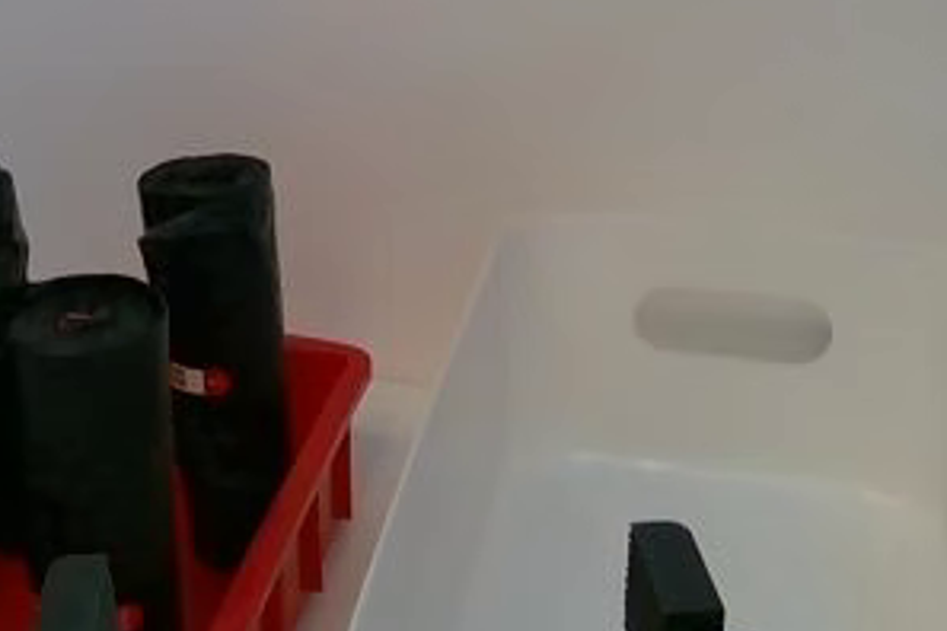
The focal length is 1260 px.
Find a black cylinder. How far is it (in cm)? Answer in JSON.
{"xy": [87, 342], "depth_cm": 33.4}
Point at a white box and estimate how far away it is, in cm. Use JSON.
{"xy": [846, 409], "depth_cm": 51.4}
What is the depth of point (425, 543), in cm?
39.1
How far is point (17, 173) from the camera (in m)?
0.643
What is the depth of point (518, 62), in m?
0.549
